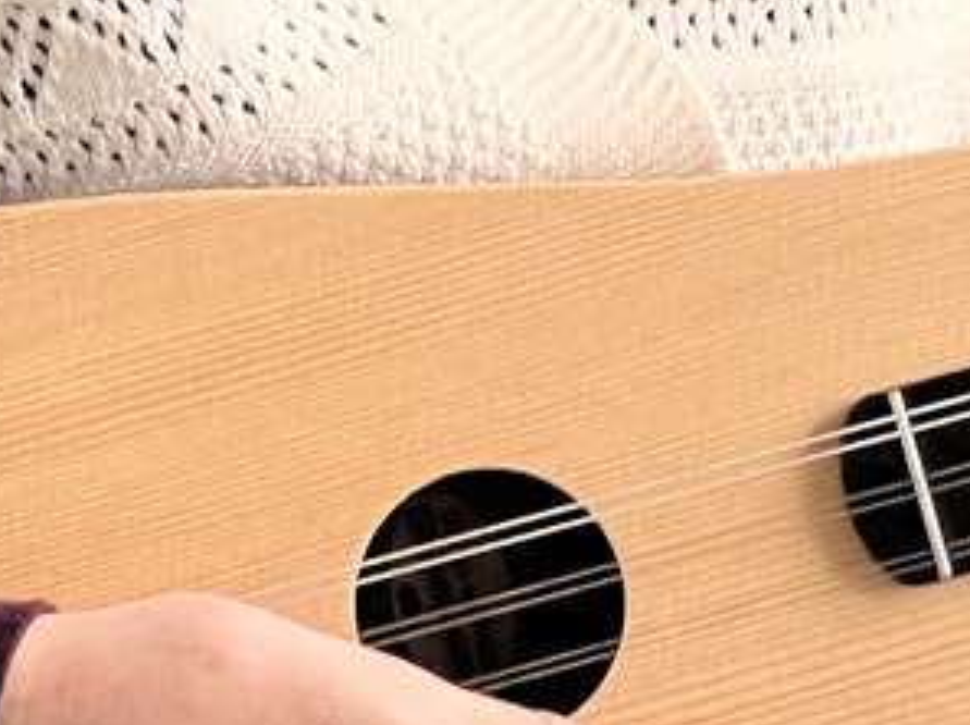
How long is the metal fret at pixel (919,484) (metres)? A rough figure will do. 0.04 m
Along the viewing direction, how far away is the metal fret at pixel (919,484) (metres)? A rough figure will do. 0.81 m
